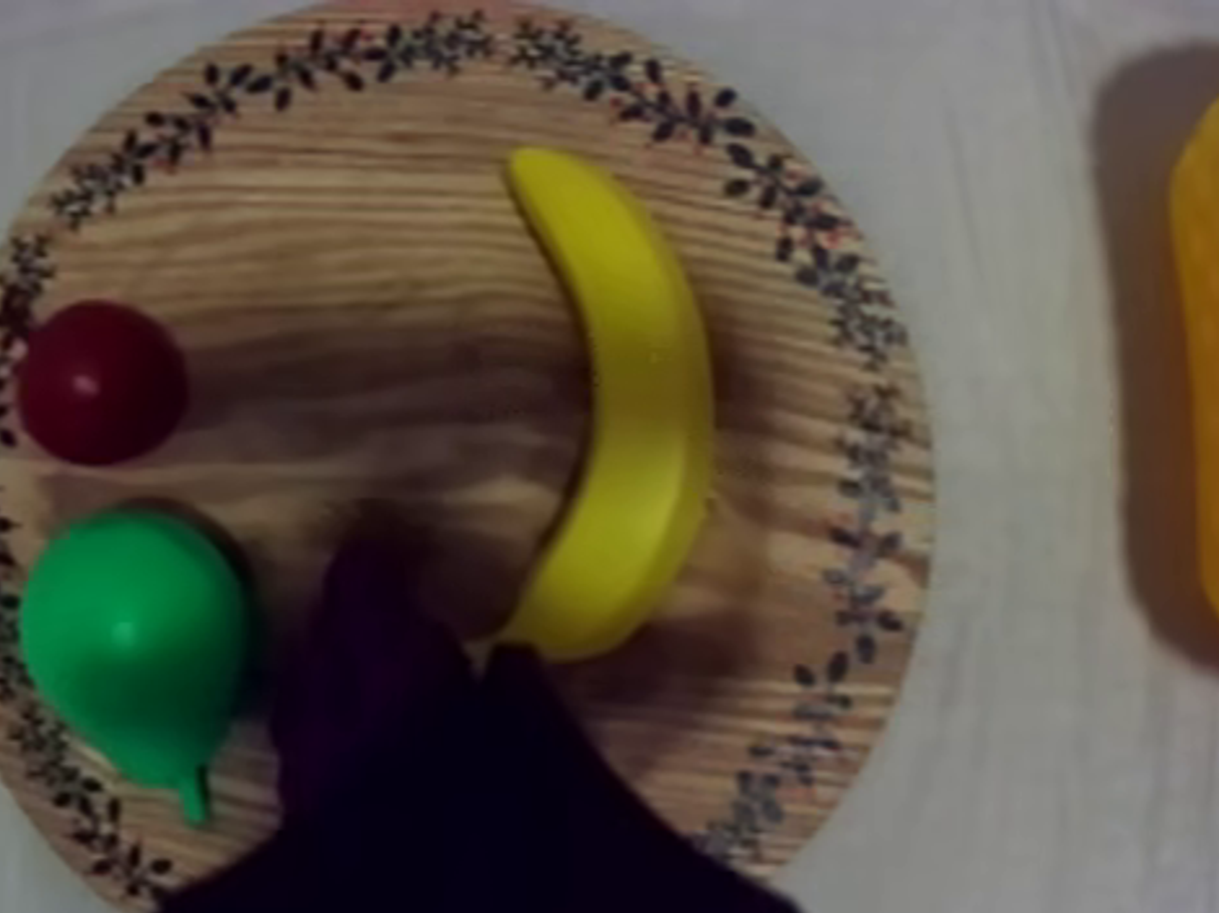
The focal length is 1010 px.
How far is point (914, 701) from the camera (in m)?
0.275
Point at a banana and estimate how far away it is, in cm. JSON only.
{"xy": [615, 553], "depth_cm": 24.9}
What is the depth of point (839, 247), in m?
0.269
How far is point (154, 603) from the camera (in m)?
0.237
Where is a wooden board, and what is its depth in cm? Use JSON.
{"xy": [276, 203], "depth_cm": 28.5}
